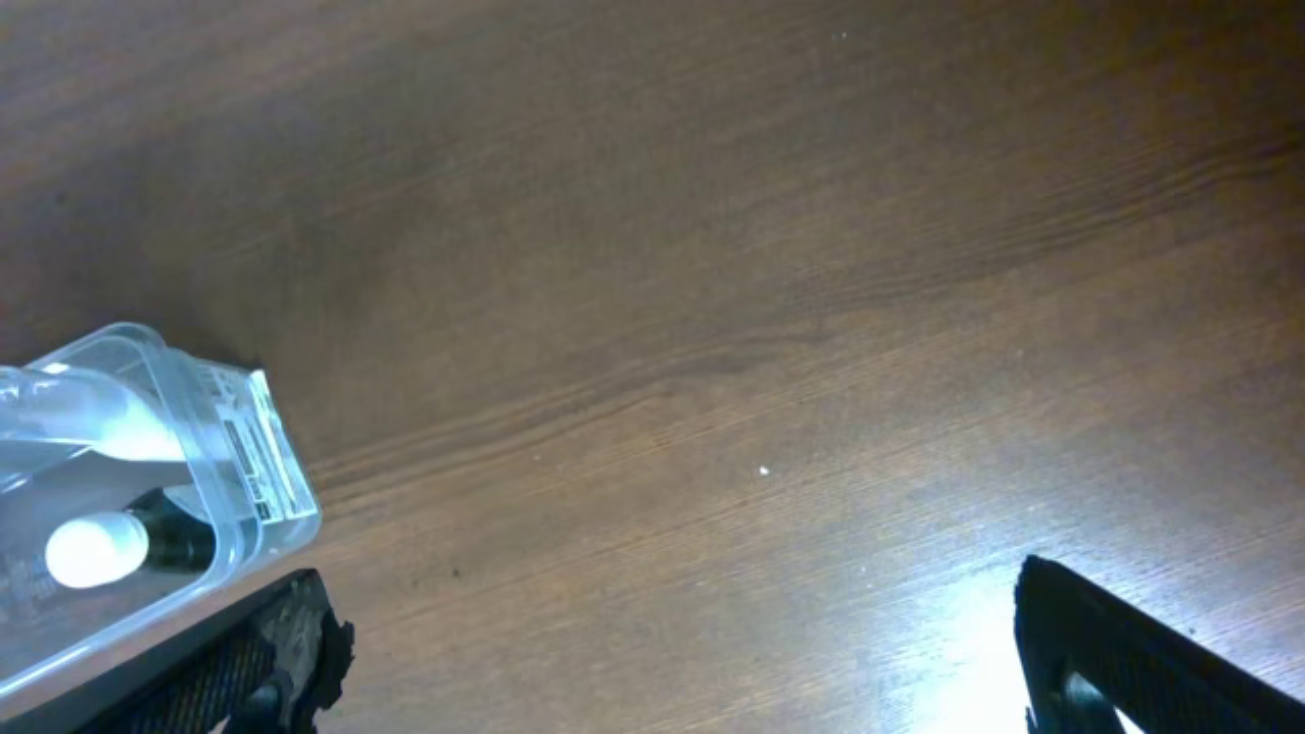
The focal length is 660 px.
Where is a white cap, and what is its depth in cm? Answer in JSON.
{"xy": [96, 547], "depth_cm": 28.2}
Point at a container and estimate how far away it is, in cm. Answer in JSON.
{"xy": [84, 478], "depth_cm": 40.4}
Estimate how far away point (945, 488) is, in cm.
37.9
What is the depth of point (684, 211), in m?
0.40
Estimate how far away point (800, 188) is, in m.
0.40
